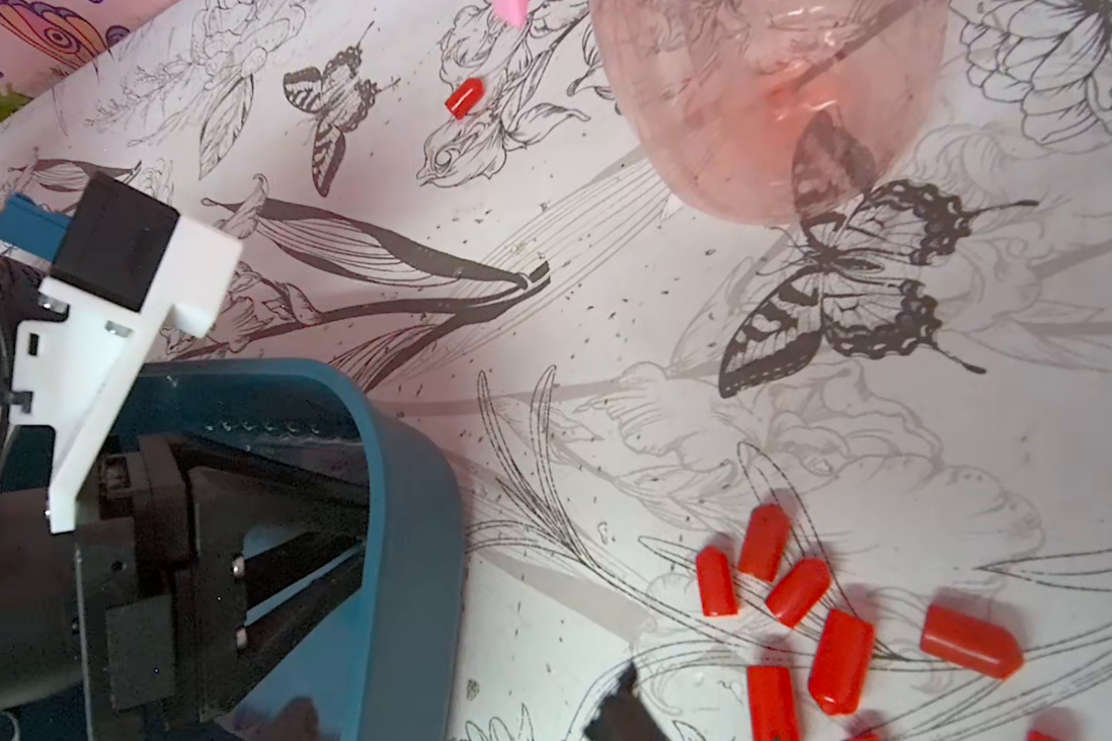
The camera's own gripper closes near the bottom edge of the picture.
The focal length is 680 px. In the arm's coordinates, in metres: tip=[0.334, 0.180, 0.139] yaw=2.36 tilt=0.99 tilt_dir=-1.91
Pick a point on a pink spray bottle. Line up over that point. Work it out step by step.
Pink spray bottle: pixel (767, 16)
Spot straight below the gripper: (711, 695)
Gap right in the picture ≈ 0.052 m
Gap up in the picture ≈ 0.132 m
Picture right, in the arm's axes = (cos(yaw), sin(yaw)) = (cos(2.36), sin(2.36)) = (-0.710, 0.704)
Picture up, in the arm's axes = (-sin(yaw), cos(yaw)) = (-0.704, -0.710)
Move = gap right × picture right + gap up × picture up = 0.052 × (-0.710, 0.704) + 0.132 × (-0.704, -0.710) = (-0.130, -0.057) m
Goal = tip + move = (0.334, 0.180) + (-0.130, -0.057) = (0.204, 0.123) m
Distance to move = √((-0.130)² + (-0.057)²) = 0.142 m
Already lined up (within 0.02 m)? 0.142 ≥ 0.02, so no
